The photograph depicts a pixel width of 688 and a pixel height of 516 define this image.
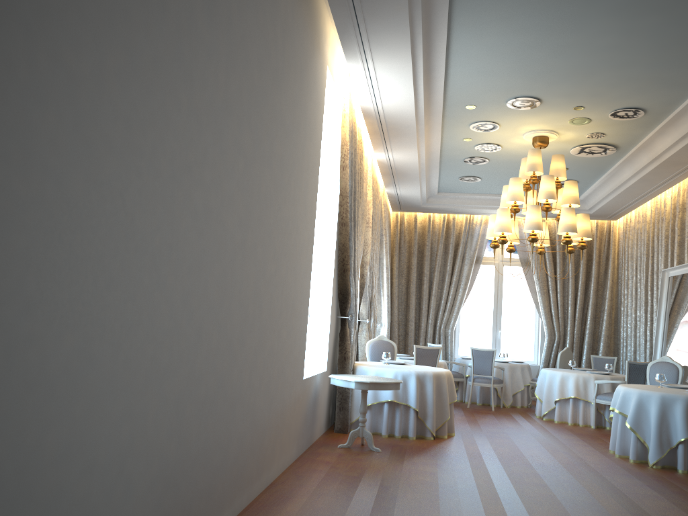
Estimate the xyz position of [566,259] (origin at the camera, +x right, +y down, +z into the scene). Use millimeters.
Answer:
(4982, 23, 13368)

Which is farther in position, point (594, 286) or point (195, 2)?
point (594, 286)

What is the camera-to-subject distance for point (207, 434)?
11.2ft

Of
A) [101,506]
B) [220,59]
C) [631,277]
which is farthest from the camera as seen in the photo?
[631,277]

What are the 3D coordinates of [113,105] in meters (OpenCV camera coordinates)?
(-0.87, -0.57, 2.24)

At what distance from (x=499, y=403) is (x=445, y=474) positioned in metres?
6.37

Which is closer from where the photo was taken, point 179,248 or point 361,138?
point 179,248

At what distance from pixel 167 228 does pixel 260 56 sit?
1765 mm

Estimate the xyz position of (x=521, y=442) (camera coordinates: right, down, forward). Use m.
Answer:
(2.29, 2.38, 7.67)

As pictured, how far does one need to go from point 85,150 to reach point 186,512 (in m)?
2.03

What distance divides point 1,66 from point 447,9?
15.1 feet

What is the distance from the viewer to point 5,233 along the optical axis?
1716 mm

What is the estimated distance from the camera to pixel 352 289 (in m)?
7.77

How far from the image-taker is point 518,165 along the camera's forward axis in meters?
10.4

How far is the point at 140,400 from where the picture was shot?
2575 millimetres

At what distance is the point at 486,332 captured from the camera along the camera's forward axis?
1994 centimetres

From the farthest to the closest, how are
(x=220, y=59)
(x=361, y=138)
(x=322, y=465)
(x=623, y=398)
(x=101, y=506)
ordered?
(x=361, y=138)
(x=623, y=398)
(x=322, y=465)
(x=220, y=59)
(x=101, y=506)

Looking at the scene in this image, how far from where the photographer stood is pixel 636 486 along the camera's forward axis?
5.68 m

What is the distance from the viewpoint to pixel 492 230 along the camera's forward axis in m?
8.77

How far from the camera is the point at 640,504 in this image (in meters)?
5.05

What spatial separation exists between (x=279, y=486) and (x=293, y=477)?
1.06 feet

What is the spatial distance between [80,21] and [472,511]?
13.5 feet

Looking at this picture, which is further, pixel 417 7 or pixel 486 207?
pixel 486 207
